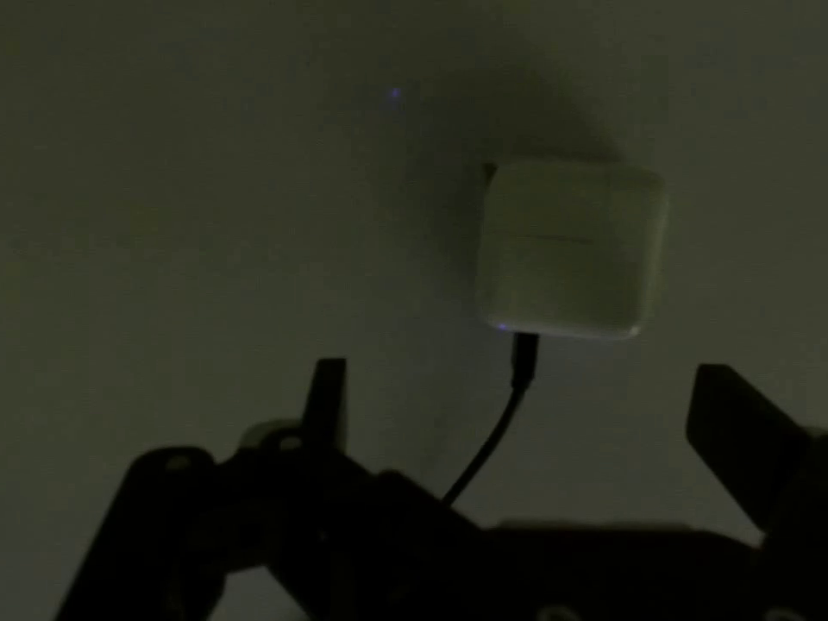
Operator: Is the white plug block at column 573, row 212 small enough across to fit a 2.7 cm opening? Return a boolean.
Robot: False
